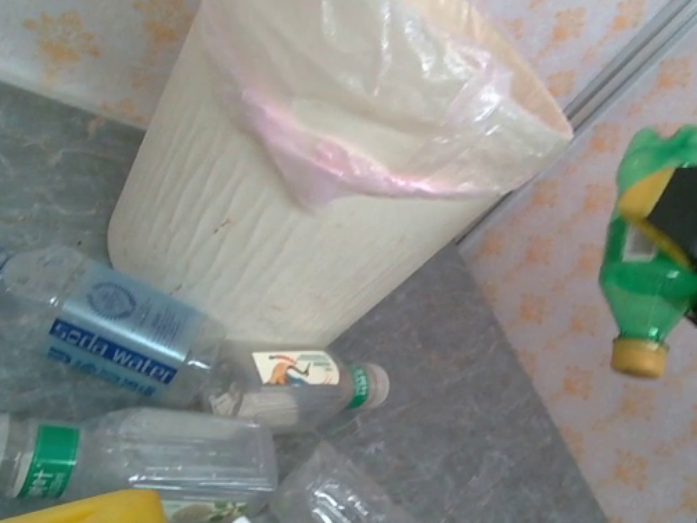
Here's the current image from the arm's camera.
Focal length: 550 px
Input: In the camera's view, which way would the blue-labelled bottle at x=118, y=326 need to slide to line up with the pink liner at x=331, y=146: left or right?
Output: Right.
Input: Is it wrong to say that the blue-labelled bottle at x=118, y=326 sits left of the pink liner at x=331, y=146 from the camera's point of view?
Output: No.
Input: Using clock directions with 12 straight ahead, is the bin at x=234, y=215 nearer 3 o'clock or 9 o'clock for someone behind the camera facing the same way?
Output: 9 o'clock.
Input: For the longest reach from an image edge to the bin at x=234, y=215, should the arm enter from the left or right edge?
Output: Right.
